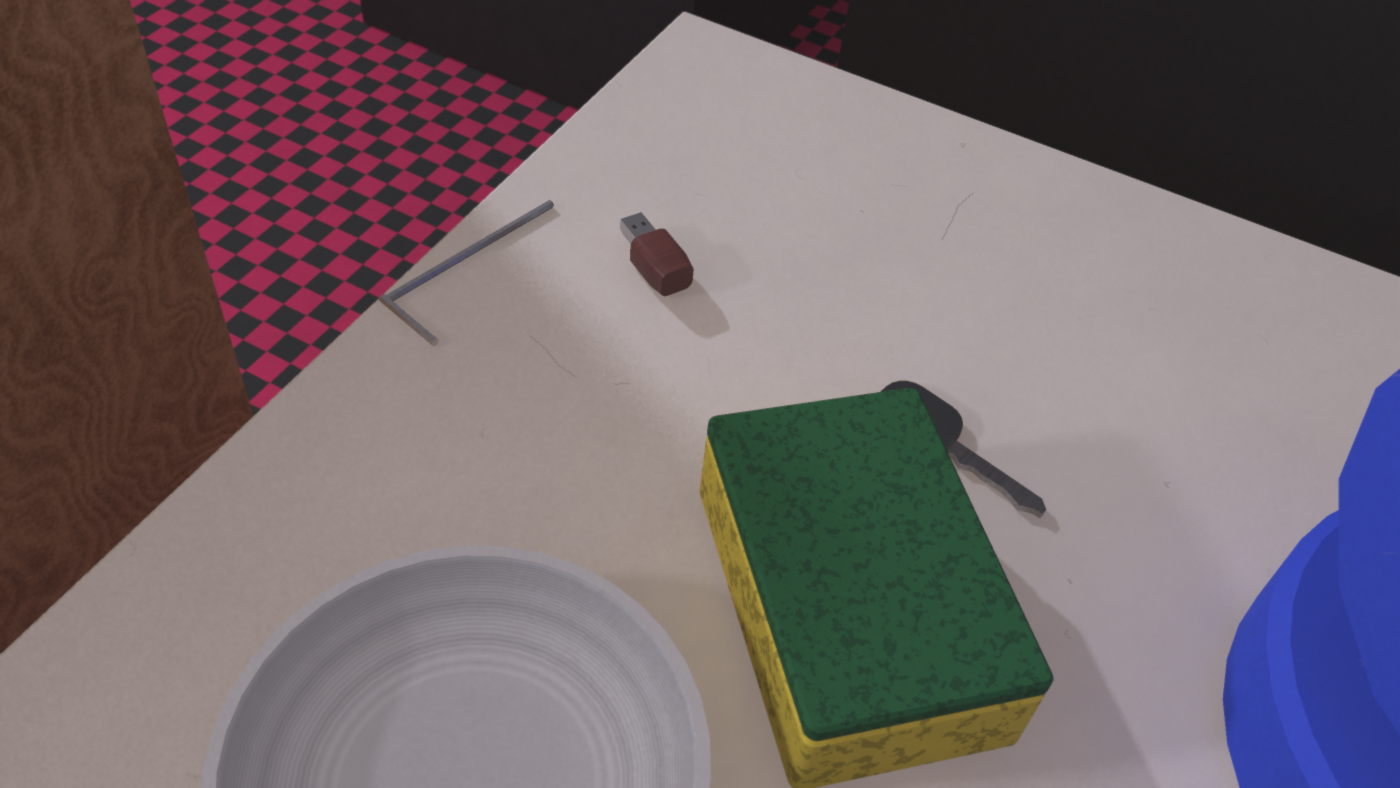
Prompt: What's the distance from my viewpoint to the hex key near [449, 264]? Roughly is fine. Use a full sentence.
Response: From where the picture was taken, the hex key near [449, 264] is about 41 centimeters away.

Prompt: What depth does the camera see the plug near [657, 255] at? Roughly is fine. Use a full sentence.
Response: Seen from the camera, the plug near [657, 255] lies at a depth of 40 centimeters.

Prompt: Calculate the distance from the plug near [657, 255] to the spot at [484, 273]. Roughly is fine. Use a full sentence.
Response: The straight-line distance between the plug near [657, 255] and the spot at [484, 273] is 6 centimeters.

